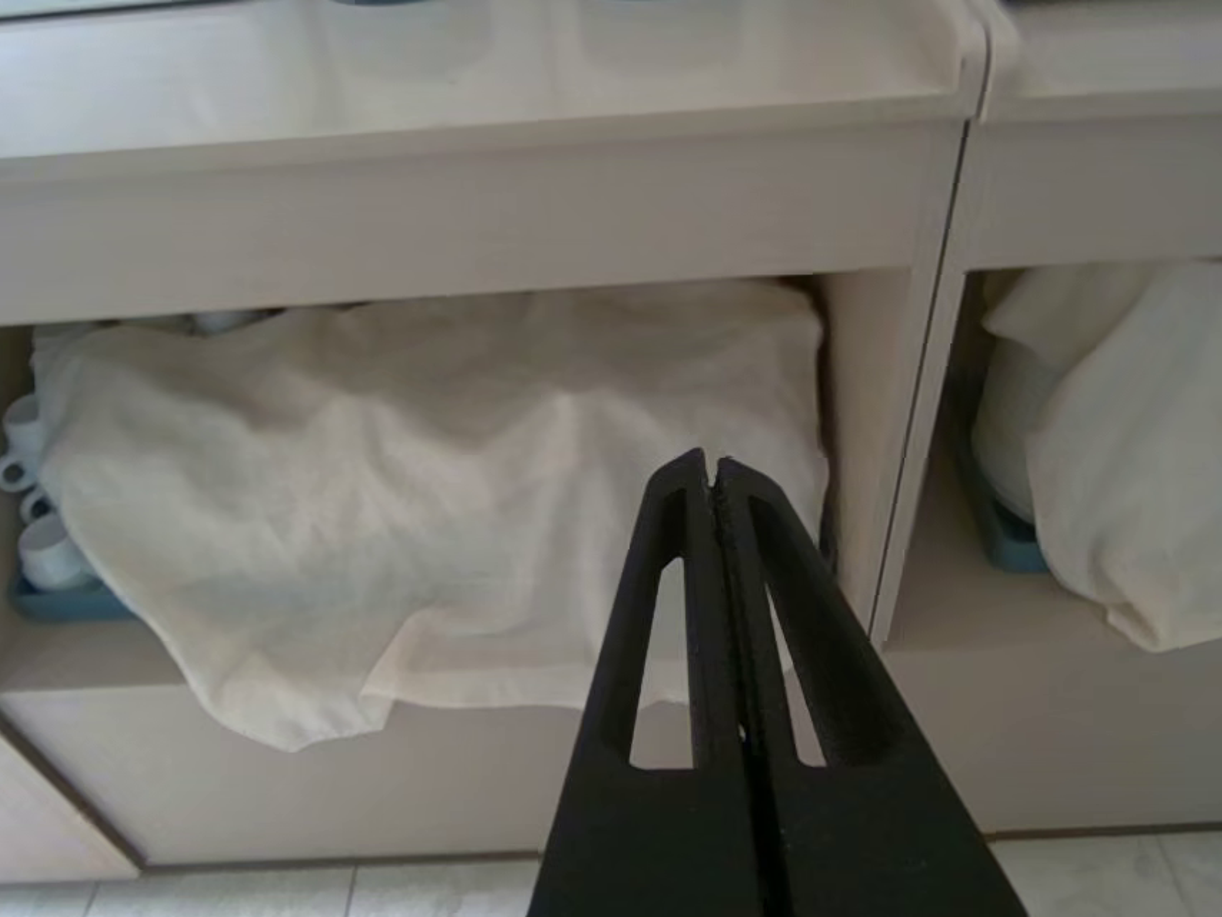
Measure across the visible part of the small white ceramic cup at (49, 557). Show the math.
Real size: about 7.0 cm
Endpoints: (30, 525), (67, 588)
Apparent size = sqrt((67 - 30)^2 + (588 - 525)^2) = 73 px
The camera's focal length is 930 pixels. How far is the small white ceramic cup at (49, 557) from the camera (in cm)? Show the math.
Distance = focal length * real size / apparent size = 930 * 7.0 / 73 = 89.2 cm
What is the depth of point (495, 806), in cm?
102.9
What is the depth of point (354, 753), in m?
0.94
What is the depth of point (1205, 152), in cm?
51.1
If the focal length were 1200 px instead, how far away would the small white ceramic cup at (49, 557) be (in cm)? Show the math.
Distance = focal length * real size / apparent size = 1200 * 7.0 / 73 = 115.1 cm
